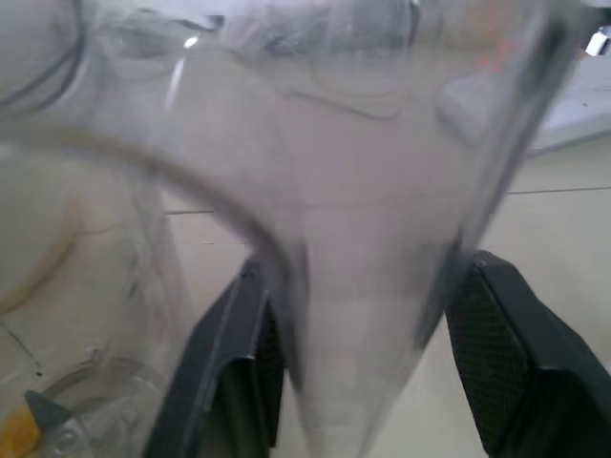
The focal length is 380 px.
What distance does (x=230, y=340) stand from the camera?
62mm

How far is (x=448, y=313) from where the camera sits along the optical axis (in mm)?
88

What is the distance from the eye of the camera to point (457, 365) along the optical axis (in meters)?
0.082

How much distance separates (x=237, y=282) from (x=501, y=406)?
0.053m

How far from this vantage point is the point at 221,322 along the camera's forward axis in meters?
0.065

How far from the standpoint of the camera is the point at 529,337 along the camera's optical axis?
0.061m

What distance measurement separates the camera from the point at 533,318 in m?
0.065

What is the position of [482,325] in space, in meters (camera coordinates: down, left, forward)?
(0.018, -0.034, 0.069)

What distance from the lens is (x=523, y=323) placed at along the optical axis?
6.3 centimetres

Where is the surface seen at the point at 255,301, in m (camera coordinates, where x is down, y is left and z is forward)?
(0.013, 0.008, 0.068)

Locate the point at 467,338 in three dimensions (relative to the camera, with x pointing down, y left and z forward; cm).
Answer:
(2.2, -3.3, 7.4)

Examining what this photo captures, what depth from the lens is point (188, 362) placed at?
2.37 inches

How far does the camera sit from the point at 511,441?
0.204 feet

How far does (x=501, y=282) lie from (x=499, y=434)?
0.027 m
